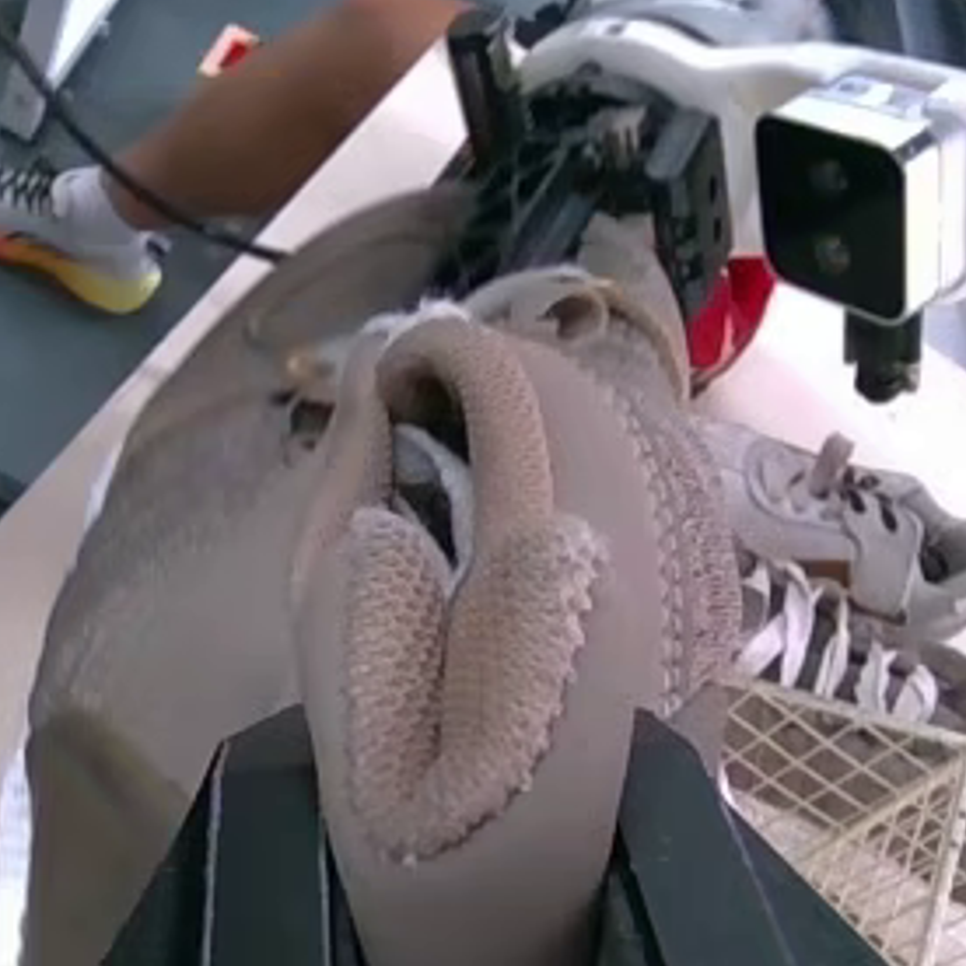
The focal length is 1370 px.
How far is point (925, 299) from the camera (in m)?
0.287
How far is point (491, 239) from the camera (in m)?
0.271
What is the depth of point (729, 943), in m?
0.065
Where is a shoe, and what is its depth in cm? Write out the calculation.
Position in the image: (36, 218)
Endpoints: (20, 265), (62, 173)
Span in the image = √((62 - 20)² + (265 - 173)²) = 101 px
Actual span ≈ 10.8 cm
Distance from the camera = focal length × actual span / span in the image = 1370 × 10.8 / 101 = 146.5 cm
